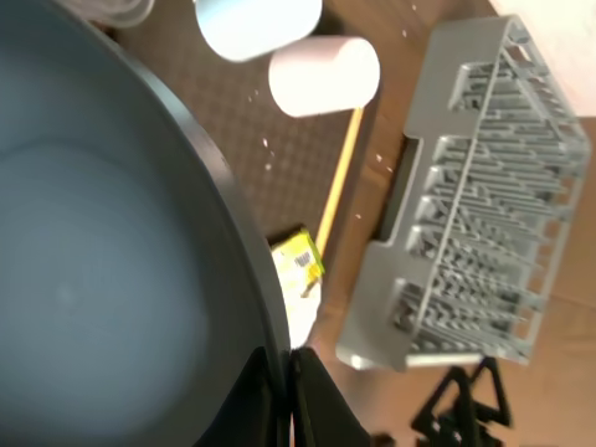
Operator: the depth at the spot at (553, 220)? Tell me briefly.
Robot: Relative to the camera, the spot at (553, 220) sits at a depth of 0.810 m.
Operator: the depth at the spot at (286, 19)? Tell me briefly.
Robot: Relative to the camera, the spot at (286, 19) sits at a depth of 0.299 m.
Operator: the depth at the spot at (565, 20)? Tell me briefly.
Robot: Relative to the camera, the spot at (565, 20) sits at a depth of 0.632 m.
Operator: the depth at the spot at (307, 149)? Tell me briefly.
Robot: Relative to the camera, the spot at (307, 149) sits at a depth of 0.440 m.
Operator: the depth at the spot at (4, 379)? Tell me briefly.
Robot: Relative to the camera, the spot at (4, 379) sits at a depth of 0.132 m.
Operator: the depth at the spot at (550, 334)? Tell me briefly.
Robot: Relative to the camera, the spot at (550, 334) sits at a depth of 0.894 m.
